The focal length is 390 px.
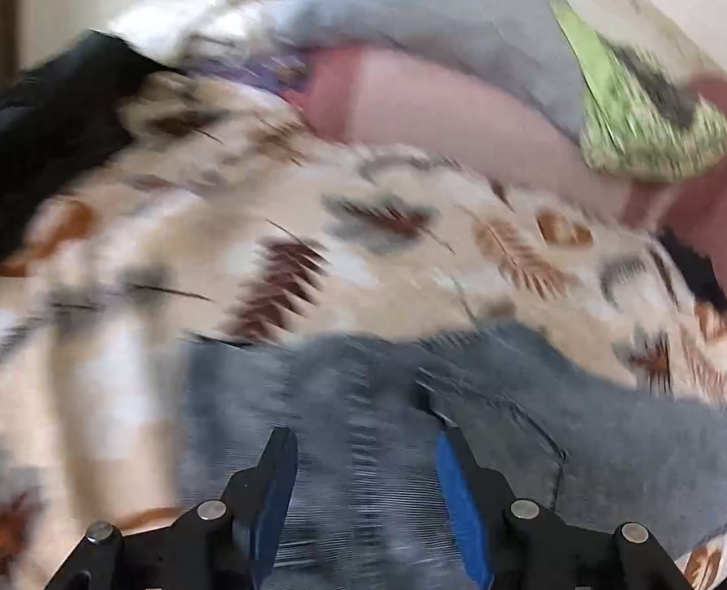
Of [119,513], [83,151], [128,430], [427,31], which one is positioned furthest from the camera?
[427,31]

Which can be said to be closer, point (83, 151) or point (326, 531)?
point (326, 531)

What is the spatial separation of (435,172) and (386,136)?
0.404 feet

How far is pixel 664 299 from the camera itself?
0.487m

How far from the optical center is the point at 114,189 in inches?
12.98

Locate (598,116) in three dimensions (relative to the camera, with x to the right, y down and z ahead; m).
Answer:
(0.414, -0.332, 0.540)

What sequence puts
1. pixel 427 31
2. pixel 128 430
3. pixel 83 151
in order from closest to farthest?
pixel 128 430, pixel 83 151, pixel 427 31

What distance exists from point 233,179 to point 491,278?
0.290 metres

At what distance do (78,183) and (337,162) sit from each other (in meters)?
0.331

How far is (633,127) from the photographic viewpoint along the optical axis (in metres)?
0.498

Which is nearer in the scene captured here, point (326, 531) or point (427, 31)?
point (326, 531)

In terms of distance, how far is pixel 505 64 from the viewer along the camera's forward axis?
1.770 feet

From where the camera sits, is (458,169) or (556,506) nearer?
(556,506)

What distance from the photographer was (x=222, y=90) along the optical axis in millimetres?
524

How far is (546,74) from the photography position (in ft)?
1.758

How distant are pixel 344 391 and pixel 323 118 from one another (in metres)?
0.521

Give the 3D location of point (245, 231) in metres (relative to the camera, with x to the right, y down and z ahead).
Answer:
(-0.109, -0.061, 0.345)

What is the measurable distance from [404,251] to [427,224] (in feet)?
0.234

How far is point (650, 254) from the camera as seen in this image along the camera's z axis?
0.617m

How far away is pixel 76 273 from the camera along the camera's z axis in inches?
9.79

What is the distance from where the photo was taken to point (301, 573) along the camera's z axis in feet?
0.487

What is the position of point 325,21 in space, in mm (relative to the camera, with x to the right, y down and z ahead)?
(-60, -448, 507)

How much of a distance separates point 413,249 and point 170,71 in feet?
1.743
